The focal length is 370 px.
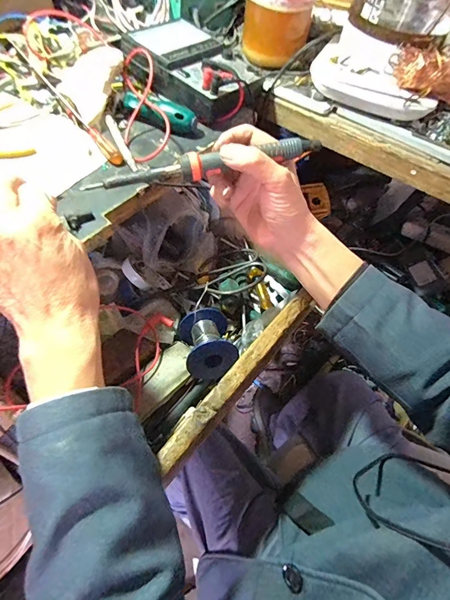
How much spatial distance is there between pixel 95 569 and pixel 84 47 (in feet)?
1.923

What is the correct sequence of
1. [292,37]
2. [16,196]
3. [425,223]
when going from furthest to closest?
[425,223], [292,37], [16,196]

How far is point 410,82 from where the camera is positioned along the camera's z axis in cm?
45.6

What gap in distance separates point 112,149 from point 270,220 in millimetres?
200

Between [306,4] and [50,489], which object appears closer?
[50,489]

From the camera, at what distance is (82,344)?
0.928 ft

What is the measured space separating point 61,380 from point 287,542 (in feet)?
1.127

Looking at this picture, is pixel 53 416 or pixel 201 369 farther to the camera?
pixel 201 369

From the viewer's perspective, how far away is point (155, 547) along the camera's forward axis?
26.9cm

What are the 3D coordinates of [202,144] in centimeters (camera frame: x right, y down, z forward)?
(-2.7, -19.1, 45.2)

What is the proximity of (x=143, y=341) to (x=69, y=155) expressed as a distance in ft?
0.768

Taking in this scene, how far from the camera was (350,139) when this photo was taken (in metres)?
0.483

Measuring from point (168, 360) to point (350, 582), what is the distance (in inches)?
11.21

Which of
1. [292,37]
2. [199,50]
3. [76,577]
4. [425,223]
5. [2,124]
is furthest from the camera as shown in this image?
[425,223]

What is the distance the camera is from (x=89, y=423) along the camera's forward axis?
269 mm

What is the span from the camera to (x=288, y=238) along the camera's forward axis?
15.17 inches

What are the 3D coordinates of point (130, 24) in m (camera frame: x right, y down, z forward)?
(-0.140, -0.408, 0.544)

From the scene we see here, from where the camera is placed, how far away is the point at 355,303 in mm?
377

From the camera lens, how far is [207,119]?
464mm

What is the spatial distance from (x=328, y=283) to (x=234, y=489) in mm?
336

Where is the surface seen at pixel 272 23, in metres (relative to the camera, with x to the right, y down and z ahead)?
(0.068, -0.395, 0.522)

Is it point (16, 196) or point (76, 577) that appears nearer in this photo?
point (76, 577)

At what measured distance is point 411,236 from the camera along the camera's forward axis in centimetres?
80.9
